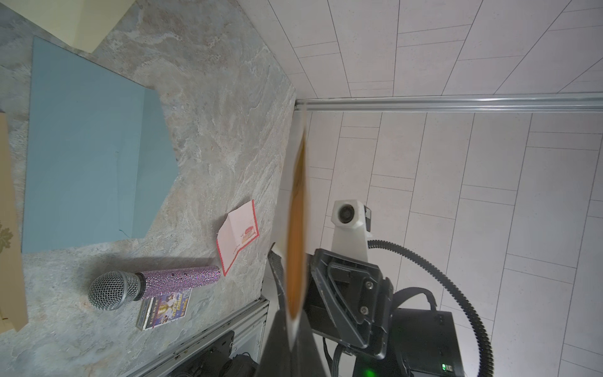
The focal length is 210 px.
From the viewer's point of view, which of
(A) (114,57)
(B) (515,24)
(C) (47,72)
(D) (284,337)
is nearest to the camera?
(D) (284,337)

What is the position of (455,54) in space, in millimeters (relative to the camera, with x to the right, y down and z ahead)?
(352, -292, 454)

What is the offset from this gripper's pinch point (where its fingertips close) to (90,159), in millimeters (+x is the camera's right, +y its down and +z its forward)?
(-261, -99, 176)

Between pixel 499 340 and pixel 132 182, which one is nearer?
pixel 132 182

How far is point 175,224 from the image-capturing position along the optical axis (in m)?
0.397

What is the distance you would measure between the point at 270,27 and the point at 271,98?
155 mm

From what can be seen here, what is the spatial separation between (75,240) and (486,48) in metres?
0.770

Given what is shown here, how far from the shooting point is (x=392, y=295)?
0.707 ft

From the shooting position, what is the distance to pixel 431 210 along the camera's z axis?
24.24 inches

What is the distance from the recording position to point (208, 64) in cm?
40.5

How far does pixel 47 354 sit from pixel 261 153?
0.512 m

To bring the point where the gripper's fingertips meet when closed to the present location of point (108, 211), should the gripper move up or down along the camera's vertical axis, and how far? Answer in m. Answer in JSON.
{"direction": "up", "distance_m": 0.033}

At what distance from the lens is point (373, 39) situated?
46.5 centimetres

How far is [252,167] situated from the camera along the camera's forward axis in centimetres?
58.3

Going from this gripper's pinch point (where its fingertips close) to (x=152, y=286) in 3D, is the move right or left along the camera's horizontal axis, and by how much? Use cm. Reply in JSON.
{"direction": "left", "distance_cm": 22.2}

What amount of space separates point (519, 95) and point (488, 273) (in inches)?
16.92

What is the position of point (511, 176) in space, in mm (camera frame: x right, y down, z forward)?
(571, -55, 548)

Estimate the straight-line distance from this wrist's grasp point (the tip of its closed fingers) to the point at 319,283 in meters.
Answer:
0.085

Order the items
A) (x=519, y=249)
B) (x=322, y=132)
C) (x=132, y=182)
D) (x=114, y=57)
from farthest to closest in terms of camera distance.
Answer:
1. (x=322, y=132)
2. (x=519, y=249)
3. (x=132, y=182)
4. (x=114, y=57)

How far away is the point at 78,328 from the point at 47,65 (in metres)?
0.310

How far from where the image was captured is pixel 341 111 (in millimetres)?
740

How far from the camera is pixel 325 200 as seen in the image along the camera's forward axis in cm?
74.7

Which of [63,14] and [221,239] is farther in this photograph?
[221,239]

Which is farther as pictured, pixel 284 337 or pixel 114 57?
pixel 114 57

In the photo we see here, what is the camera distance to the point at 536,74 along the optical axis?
458 millimetres

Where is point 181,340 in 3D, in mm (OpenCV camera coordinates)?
(-242, 290, 460)

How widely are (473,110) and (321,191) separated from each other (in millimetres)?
479
